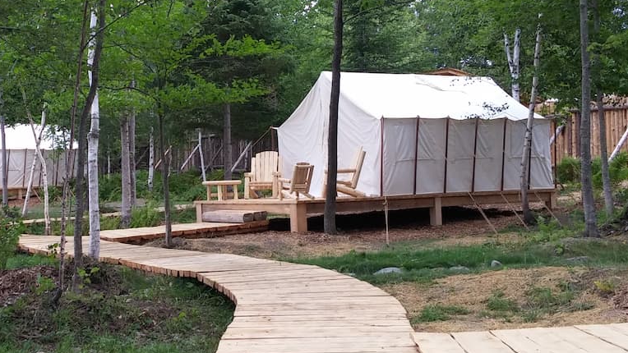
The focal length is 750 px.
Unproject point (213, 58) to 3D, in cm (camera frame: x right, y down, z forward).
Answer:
(-244, -285, 1780)

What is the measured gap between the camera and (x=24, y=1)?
555 cm

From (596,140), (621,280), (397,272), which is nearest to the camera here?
(621,280)

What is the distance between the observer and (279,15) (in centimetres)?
2220

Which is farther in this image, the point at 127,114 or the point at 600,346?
the point at 127,114

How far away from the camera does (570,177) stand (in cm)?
2298

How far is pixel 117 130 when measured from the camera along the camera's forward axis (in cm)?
2310

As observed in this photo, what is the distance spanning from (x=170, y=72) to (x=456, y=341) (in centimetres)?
776

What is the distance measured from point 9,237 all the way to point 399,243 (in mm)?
6584

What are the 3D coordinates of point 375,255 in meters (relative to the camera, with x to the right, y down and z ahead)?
(0.82, 1.11, 10.74)

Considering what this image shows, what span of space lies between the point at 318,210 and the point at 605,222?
494cm

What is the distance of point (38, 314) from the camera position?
6197 mm

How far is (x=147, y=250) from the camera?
10.6 metres

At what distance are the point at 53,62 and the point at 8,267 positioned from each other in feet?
10.6

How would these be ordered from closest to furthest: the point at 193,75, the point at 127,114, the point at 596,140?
1. the point at 193,75
2. the point at 127,114
3. the point at 596,140

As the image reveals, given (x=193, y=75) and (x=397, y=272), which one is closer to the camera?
(x=397, y=272)

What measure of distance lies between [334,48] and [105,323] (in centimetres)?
845

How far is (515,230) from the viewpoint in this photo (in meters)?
14.1

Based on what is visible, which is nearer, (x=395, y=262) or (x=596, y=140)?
(x=395, y=262)

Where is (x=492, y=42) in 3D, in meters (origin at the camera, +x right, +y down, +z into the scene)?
(3.62, -2.78, 16.05)

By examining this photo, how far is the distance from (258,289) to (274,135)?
18.0 m

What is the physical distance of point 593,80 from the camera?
43.3 ft

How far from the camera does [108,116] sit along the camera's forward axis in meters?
14.1
